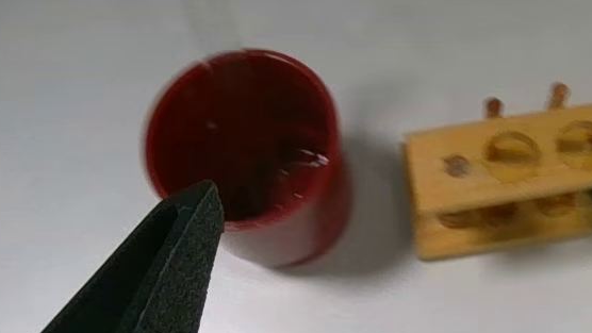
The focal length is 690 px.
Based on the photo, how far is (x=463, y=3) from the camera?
0.402m

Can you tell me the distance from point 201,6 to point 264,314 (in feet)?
0.631

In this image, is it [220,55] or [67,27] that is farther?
[67,27]

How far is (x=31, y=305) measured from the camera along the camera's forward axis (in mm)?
389

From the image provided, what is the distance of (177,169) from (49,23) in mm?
185

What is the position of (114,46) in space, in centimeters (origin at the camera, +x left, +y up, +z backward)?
(10.3, 7.0, -44.2)

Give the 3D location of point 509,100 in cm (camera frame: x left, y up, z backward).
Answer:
(-11.9, 3.7, -37.3)

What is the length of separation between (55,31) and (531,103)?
28.6 centimetres

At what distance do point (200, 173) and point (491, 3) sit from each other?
195 mm

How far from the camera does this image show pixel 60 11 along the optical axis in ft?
1.510

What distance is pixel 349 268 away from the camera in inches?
14.05

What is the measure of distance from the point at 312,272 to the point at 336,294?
0.017 metres

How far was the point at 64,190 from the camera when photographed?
0.411 meters

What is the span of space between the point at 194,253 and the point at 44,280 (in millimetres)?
307

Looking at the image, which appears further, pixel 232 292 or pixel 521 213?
pixel 232 292

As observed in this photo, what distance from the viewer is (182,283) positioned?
10.6cm

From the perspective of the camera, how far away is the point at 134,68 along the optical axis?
1.419 feet

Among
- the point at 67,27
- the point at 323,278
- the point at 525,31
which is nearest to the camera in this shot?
the point at 323,278

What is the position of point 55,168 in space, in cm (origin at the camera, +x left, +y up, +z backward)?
(12.9, -0.3, -41.8)

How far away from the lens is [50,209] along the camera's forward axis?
40.8 centimetres

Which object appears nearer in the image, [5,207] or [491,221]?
[491,221]

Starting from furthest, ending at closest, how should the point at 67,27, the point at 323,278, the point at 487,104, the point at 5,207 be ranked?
the point at 67,27 > the point at 5,207 > the point at 323,278 > the point at 487,104

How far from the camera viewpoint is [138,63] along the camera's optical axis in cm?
43.4
